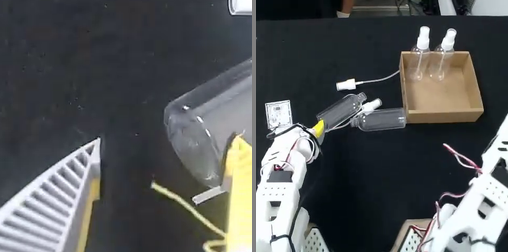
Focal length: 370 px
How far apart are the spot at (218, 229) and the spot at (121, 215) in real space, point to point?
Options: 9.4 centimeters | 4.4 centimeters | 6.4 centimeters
4.4 centimeters
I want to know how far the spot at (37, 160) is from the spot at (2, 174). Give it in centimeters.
1.5 centimeters
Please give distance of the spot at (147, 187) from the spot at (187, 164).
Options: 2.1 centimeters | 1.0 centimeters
2.1 centimeters
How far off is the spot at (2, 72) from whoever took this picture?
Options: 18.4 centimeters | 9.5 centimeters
18.4 centimeters
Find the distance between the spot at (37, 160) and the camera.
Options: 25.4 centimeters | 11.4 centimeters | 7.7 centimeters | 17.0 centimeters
17.0 centimeters
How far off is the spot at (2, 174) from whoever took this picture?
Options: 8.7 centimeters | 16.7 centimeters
16.7 centimeters
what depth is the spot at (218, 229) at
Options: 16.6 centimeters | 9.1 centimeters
16.6 centimeters
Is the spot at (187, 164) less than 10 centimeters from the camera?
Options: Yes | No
No
